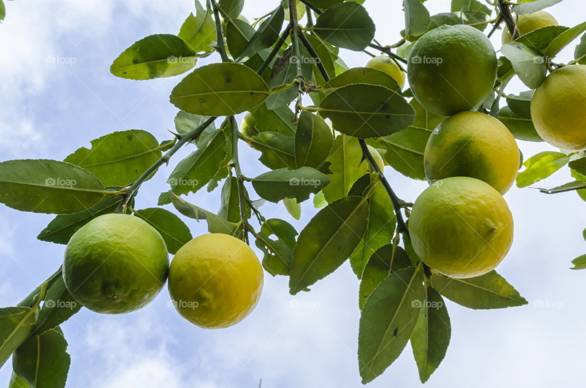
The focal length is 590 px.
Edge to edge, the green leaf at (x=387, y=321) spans 2.8 cm.
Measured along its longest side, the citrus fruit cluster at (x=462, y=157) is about 13.0 cm.
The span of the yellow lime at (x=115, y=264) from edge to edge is 5.4 cm.
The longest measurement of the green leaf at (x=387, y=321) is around 6.6 cm.
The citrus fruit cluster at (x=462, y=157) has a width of 5.0 cm.
